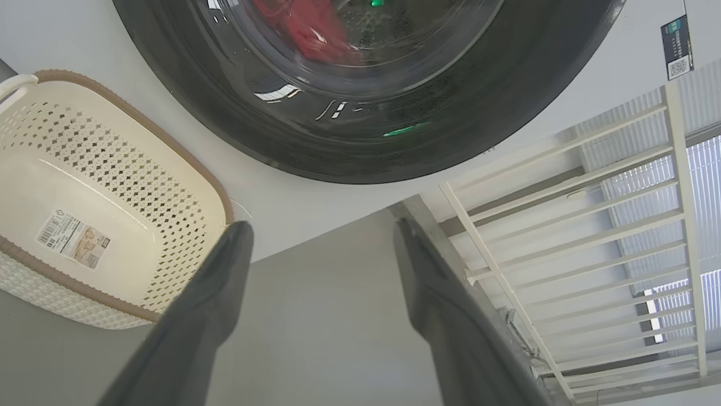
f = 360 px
Estimate the camera's range to the point at column 228, row 189. Answer: About 0.54 metres
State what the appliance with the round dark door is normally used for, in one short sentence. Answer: It is normally used for washing clothes.
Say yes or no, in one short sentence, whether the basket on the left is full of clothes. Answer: No, there are no clothes in the basket.
Does the white railing at column 590, row 210 fall at a range of less than 3.4 metres from the camera? Answer: Yes
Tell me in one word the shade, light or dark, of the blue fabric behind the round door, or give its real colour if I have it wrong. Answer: Red
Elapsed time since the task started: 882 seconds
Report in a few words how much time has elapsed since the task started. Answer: 882 seconds
